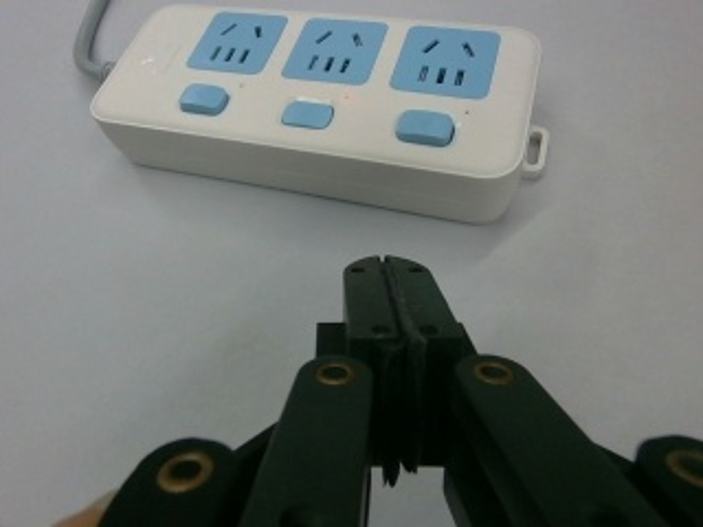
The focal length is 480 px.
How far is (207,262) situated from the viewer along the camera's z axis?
18.2 cm

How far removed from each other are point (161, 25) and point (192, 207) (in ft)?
0.274

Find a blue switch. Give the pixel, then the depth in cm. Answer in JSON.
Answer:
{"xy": [427, 128], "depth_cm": 15.7}

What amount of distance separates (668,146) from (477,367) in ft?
0.518

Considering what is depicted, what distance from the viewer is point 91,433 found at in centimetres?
15.7

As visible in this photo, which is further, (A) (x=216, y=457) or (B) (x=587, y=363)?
(B) (x=587, y=363)

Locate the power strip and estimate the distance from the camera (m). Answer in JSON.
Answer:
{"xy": [324, 102], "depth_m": 0.172}

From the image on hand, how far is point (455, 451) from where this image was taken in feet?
0.242

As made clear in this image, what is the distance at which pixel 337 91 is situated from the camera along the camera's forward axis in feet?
0.566

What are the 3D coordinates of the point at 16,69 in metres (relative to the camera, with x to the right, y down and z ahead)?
(-0.183, -0.106, 0.256)

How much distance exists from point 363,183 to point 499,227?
0.052m

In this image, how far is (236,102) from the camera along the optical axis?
17.8cm

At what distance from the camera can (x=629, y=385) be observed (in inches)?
5.64

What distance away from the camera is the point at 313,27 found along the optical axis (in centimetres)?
19.0

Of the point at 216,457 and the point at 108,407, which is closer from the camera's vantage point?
the point at 216,457

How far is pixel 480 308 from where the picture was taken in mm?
160

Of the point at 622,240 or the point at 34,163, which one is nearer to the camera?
the point at 622,240

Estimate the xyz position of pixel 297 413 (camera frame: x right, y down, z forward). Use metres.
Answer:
(-0.007, 0.020, 0.062)

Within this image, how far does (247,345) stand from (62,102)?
0.172 metres
